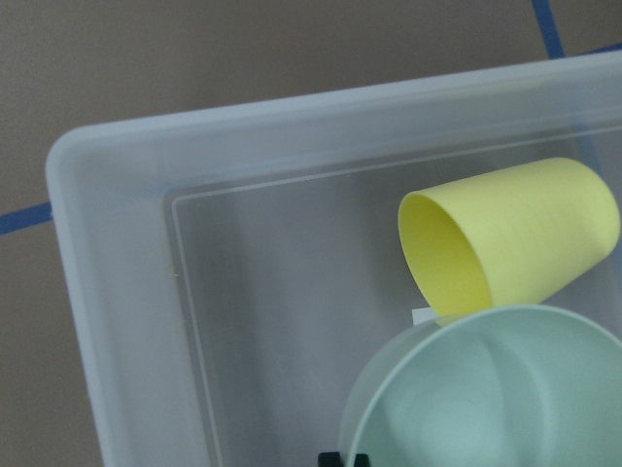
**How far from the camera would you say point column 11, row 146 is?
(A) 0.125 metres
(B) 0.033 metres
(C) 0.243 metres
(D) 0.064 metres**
C

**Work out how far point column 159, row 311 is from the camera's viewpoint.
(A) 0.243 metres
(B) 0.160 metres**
A

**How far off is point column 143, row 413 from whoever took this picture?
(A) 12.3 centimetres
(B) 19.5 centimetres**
B

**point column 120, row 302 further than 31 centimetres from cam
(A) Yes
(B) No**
B

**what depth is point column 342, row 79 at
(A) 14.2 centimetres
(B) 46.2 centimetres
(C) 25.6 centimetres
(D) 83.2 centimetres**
C

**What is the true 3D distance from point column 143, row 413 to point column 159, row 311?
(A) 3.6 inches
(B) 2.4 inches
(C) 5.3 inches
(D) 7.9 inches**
B

